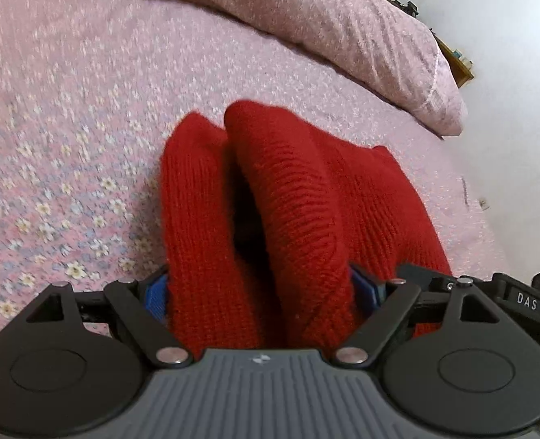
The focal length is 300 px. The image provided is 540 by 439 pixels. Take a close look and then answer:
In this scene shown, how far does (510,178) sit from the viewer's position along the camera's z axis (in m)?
1.453

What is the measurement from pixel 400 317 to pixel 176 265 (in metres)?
0.093

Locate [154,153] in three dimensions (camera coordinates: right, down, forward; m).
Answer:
(-0.092, -0.051, 0.228)

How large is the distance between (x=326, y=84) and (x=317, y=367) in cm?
55.8

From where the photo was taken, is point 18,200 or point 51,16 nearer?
point 18,200

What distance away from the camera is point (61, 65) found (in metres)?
0.215

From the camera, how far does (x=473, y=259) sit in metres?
0.462

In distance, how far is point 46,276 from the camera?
0.438 feet

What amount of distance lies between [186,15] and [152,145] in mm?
320

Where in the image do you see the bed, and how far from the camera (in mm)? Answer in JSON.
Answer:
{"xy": [39, 150], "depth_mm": 165}

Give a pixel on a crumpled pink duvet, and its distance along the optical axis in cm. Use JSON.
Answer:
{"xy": [303, 16], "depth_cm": 49.1}

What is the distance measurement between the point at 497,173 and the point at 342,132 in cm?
173.9

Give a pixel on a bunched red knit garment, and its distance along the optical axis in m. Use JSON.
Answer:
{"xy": [287, 199], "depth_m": 0.136}

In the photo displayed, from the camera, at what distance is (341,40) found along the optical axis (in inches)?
21.63

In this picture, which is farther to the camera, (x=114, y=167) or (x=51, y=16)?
(x=51, y=16)

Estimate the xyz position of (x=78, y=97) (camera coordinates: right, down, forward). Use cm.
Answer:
(-16.5, -10.2, 20.9)

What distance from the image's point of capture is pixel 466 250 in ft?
1.514

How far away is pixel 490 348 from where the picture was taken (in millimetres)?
55

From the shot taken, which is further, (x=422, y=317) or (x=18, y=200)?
(x=18, y=200)

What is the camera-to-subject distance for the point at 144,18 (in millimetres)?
338
